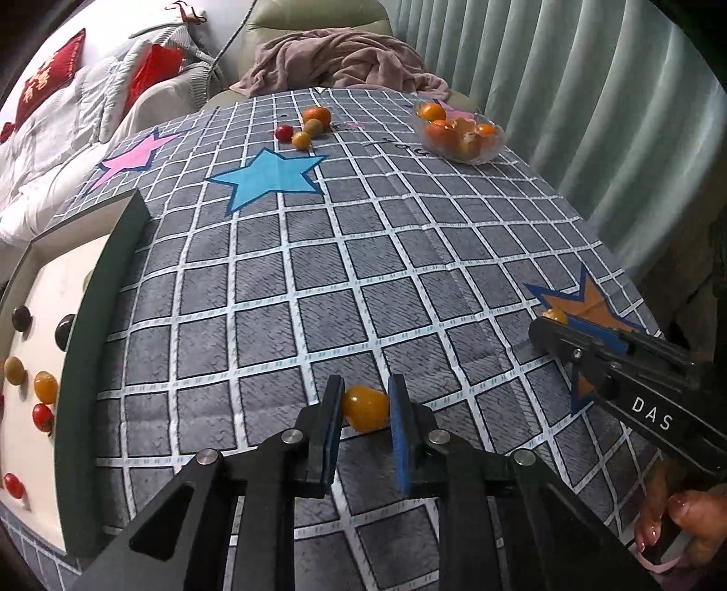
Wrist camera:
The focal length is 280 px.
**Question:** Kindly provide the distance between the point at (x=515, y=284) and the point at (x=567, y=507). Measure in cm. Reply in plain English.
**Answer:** Measured in 3D, the distance from the point at (x=515, y=284) to the point at (x=567, y=507) is 17.3 cm.

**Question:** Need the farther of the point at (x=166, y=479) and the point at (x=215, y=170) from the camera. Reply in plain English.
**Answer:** In terms of distance to the camera, between the point at (x=166, y=479) and the point at (x=215, y=170) the larger belongs to the point at (x=215, y=170).

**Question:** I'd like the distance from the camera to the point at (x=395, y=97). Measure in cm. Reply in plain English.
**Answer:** Looking through the camera, the point at (x=395, y=97) is about 46.6 cm away.

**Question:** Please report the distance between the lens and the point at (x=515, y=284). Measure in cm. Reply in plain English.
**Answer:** From the viewpoint of this photo, the point at (x=515, y=284) is 18.9 cm away.

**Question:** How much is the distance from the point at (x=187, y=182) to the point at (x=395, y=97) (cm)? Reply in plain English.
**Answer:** In the real scene, the point at (x=187, y=182) and the point at (x=395, y=97) are separated by 46.6 cm, point to point.

